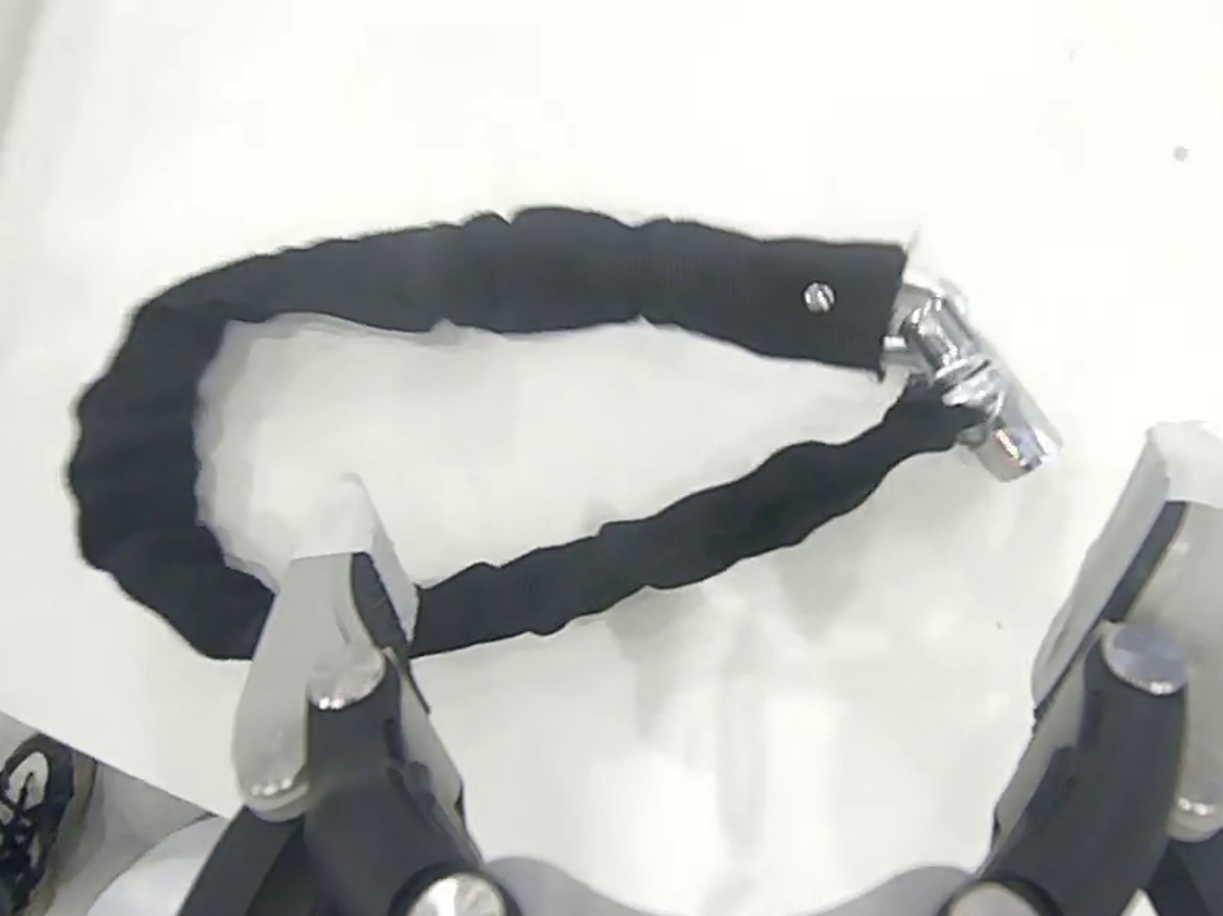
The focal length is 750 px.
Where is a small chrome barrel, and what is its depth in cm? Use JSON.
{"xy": [977, 396], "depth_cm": 16.1}
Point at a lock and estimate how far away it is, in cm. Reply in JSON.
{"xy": [474, 251], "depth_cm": 19.8}
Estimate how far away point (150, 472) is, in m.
0.215
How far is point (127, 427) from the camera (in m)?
0.210
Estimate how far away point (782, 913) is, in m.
0.207
